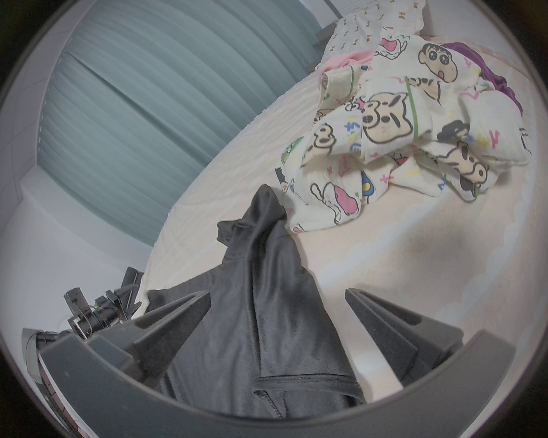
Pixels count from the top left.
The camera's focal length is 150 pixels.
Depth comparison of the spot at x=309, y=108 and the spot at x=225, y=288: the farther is the spot at x=309, y=108.
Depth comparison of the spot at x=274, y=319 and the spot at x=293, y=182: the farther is the spot at x=293, y=182.
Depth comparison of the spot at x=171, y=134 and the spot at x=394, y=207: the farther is the spot at x=171, y=134.
